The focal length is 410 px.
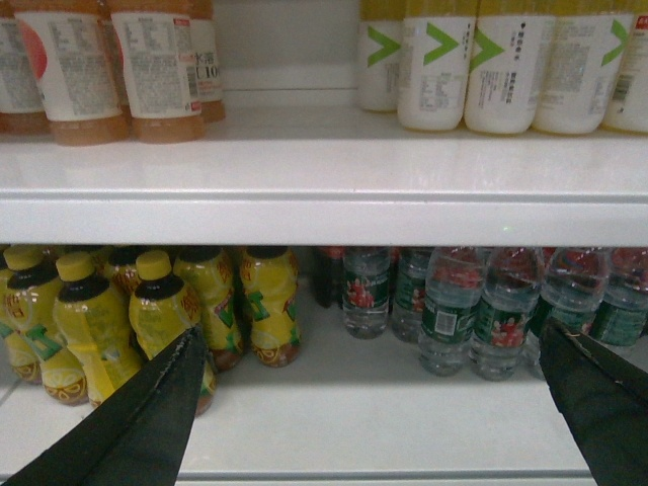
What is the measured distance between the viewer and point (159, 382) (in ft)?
0.25

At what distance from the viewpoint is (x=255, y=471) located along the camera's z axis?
41.4cm

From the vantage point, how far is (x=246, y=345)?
0.57m

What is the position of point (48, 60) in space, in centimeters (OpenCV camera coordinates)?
(-23.0, -15.6, 32.7)

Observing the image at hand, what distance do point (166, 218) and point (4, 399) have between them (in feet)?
1.41

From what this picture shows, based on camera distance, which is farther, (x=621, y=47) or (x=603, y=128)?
(x=603, y=128)

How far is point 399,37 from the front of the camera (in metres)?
0.45

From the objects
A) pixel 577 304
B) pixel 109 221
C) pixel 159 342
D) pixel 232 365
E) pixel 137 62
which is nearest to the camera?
pixel 109 221

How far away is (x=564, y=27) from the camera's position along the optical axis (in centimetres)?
34.9

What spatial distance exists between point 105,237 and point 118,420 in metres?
0.23

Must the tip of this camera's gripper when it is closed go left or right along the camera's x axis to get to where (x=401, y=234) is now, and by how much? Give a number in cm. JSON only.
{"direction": "right", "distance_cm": 3.5}

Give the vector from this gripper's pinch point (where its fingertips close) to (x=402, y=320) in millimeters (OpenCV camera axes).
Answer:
(88, 71, 457)

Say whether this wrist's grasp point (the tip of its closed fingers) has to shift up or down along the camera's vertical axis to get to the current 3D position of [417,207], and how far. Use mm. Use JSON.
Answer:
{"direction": "up", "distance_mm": 51}

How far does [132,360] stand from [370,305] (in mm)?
291

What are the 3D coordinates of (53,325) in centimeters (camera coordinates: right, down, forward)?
(-29.3, 7.7, 42.5)

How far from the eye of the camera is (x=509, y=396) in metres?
0.49

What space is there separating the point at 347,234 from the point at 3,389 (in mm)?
524

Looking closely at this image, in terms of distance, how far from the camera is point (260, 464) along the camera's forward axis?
42.0cm

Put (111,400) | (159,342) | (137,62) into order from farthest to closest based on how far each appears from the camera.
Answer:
(159,342) > (137,62) > (111,400)

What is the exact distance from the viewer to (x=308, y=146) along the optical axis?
358 mm

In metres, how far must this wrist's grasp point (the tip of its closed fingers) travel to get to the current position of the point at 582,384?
0.05

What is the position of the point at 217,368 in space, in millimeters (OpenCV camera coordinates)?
(-146, 148, 516)

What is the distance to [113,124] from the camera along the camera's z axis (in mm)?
370

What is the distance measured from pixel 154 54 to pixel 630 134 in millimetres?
445

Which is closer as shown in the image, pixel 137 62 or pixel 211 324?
pixel 137 62

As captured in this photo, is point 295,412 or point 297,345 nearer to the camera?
point 295,412

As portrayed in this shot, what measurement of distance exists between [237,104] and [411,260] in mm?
312
